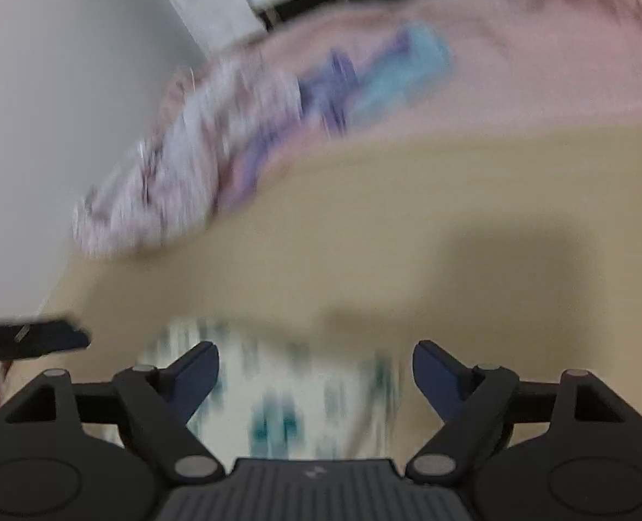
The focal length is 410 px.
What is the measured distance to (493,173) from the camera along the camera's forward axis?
0.325 metres

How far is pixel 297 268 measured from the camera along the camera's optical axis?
36.3 cm

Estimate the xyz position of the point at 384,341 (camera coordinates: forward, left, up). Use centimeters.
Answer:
(28.0, -4.4, -5.7)

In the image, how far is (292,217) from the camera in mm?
410

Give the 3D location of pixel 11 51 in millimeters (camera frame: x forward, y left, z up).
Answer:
(432, 479, 320)

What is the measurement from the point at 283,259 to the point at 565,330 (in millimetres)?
249

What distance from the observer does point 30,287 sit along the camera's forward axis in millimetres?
499

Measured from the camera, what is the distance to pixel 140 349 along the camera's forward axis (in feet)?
1.290

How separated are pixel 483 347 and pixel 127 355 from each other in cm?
35.1

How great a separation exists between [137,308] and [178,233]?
109 mm

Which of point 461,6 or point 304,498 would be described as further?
point 461,6

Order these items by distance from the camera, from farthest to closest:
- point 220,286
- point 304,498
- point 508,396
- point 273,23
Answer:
point 273,23 > point 220,286 > point 508,396 > point 304,498

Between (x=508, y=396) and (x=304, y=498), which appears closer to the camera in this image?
(x=304, y=498)

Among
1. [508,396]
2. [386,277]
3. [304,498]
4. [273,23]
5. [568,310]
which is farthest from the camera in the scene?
[273,23]

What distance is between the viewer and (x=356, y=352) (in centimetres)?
28.4

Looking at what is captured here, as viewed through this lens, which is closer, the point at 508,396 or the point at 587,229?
the point at 508,396

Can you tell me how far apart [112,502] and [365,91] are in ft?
1.463

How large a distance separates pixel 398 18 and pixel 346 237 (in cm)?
36.8

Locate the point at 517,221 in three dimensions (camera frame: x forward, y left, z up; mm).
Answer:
(287, -150, 30)

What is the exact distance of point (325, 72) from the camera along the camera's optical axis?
491 millimetres

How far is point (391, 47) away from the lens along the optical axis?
1.482 feet

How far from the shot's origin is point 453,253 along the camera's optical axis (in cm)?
29.8

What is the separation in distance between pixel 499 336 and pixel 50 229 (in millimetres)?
612
